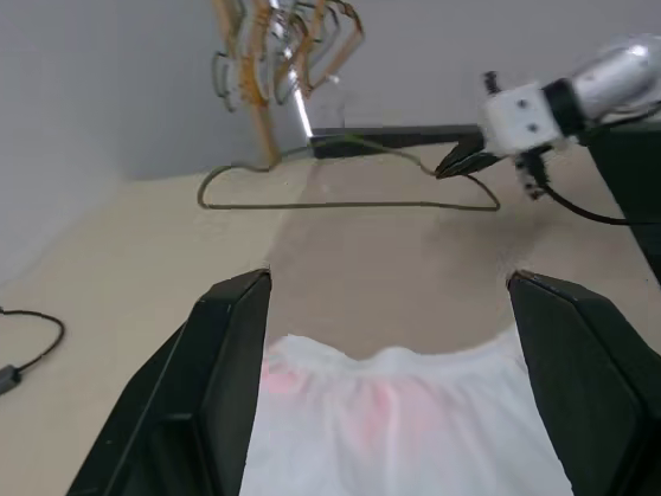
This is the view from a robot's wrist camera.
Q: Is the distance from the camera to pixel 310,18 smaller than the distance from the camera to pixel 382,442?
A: no
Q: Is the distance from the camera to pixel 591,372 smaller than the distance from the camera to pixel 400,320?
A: yes
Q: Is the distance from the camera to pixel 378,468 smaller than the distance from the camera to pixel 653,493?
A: no
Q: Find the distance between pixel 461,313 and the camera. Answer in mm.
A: 411
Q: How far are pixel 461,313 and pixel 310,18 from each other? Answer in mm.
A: 520
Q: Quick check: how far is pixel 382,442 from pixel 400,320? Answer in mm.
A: 132
